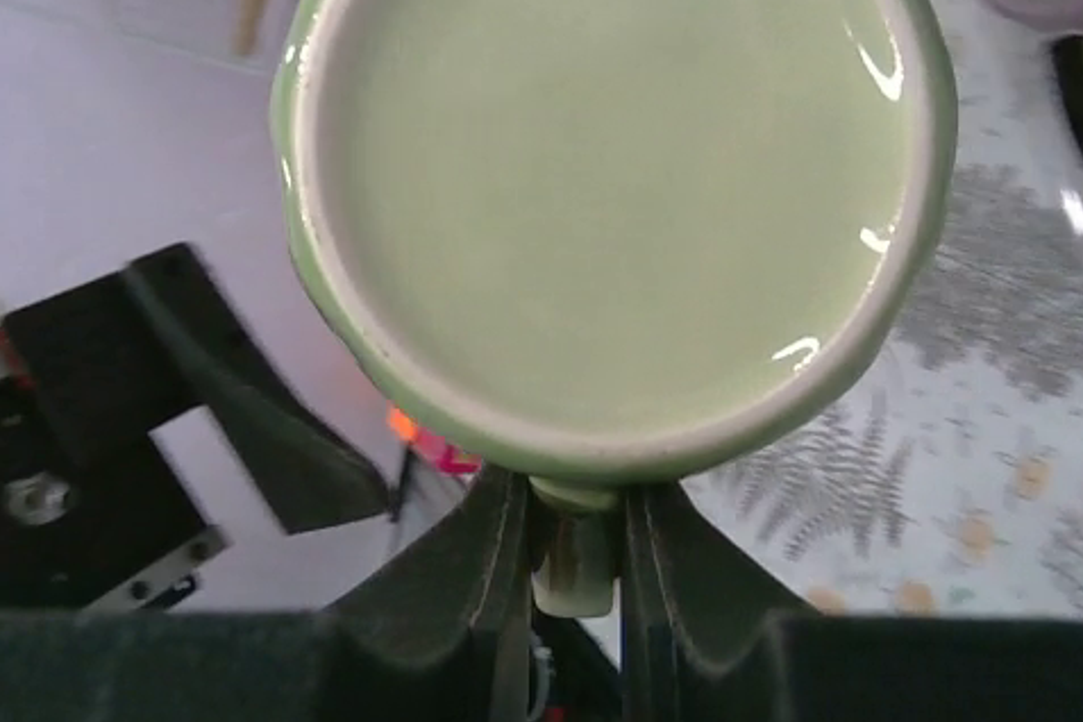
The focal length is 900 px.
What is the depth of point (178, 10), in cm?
65.3
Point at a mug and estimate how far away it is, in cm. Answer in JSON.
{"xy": [618, 110], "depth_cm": 9.5}
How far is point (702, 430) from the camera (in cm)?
10.1
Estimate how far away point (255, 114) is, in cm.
70.1
